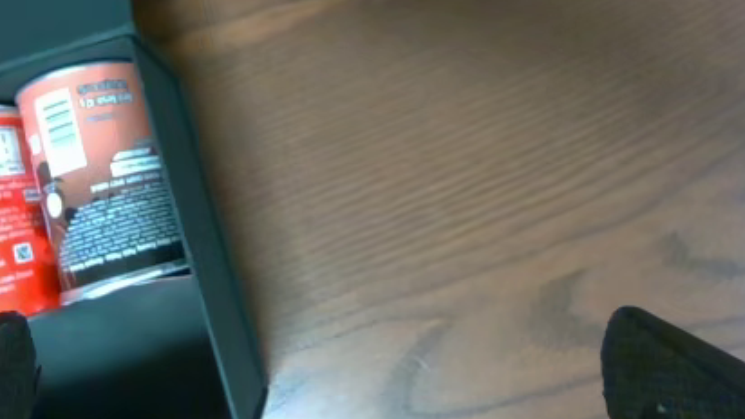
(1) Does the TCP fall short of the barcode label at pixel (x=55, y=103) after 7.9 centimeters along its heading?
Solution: Yes
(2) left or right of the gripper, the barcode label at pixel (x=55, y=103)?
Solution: left
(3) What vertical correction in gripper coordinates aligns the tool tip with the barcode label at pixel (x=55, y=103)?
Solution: Down 2.3 centimeters
